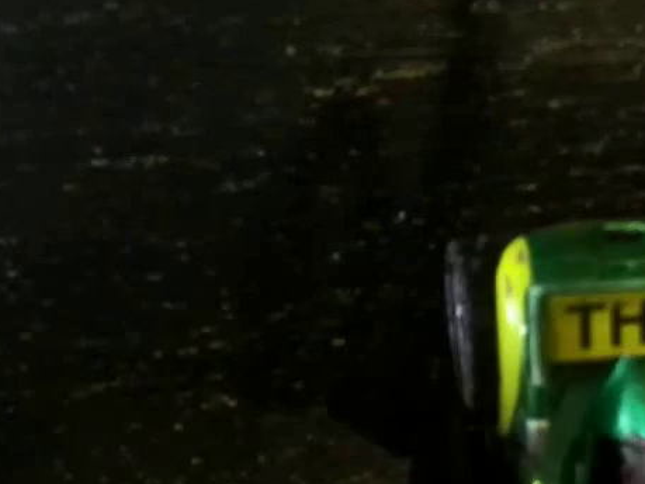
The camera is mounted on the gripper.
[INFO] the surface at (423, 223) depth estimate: 17.2 cm
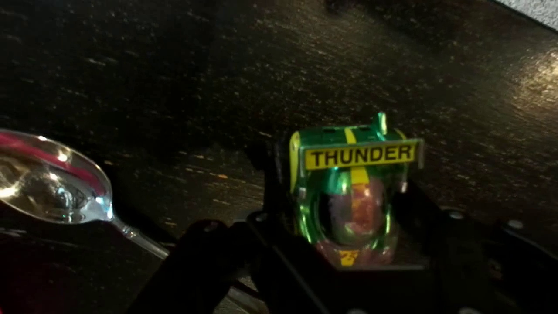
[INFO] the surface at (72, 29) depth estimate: 16.2 cm
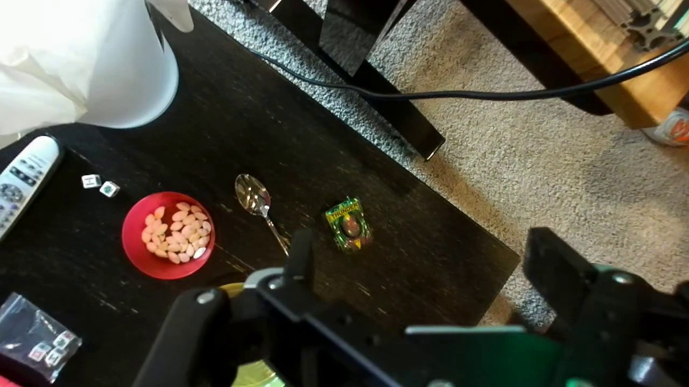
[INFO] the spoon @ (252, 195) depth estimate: 58.2 cm
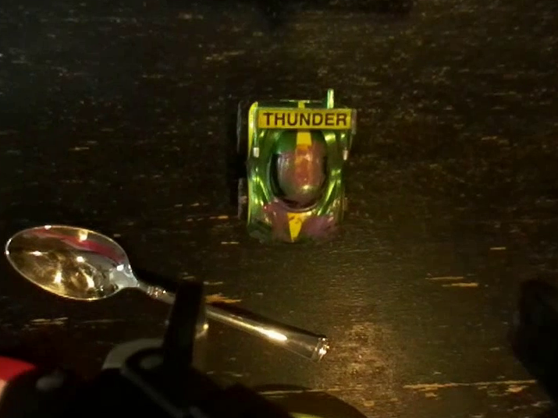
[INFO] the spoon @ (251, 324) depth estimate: 34.6 cm
